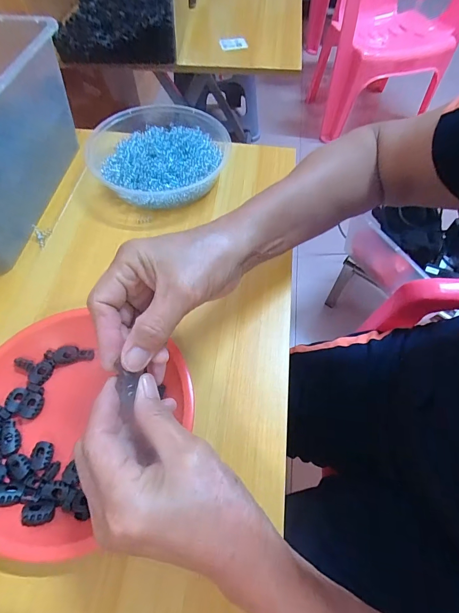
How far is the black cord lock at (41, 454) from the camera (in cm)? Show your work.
Edge pixels: (42, 441), (42, 470)
Real size ≈ 2.4 cm
Size in pixels = 470 - 441 = 29 px
Focal length ≈ 320 px
Depth = focal length · real size / size in pixels = 320 · 2.4 / 29 = 26.5 cm
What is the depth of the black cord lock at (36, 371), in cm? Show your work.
Edge pixels: (14, 368), (53, 368)
Real size ≈ 3.6 cm
Size in pixels = 53 - 14 = 39 px
Depth = focal length · real size / size in pixels = 320 · 3.6 / 39 = 29.5 cm
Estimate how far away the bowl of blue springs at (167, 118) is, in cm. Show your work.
Edge pixels: (85, 150), (230, 150)
Real size ≈ 20.0 cm
Size in pixels = 230 - 85 = 145 px
Depth = focal length · real size / size in pixels = 320 · 20.0 / 145 = 44.1 cm
